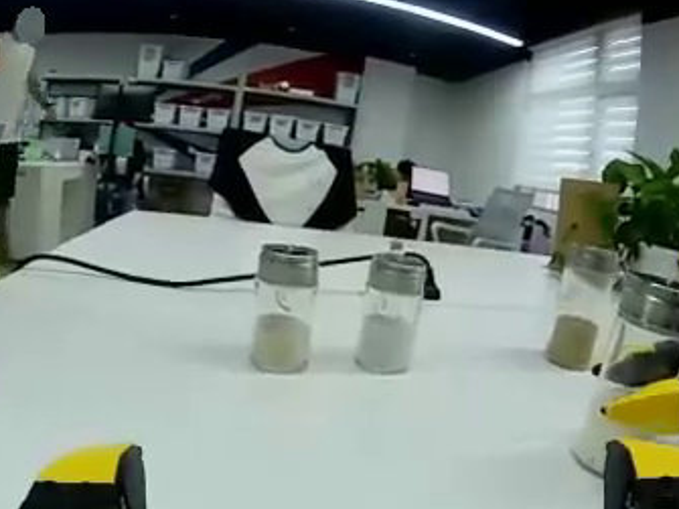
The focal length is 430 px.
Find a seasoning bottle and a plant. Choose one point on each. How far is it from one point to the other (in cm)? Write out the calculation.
Seasoning bottle: pixel (286, 266), depth ≈ 28.7 cm
Plant: pixel (673, 205), depth ≈ 77.0 cm
Offset in the image plane ≈ 71.9 cm
Depth offset = 77.0 - 28.7 = 48.3 cm
Straight-line distance = √(offset in the image plane² + depth offset²) = √(71.9² + 48.3²) = 86.6 cm
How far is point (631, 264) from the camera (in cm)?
87.5
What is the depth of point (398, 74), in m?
4.864
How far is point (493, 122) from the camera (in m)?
4.480
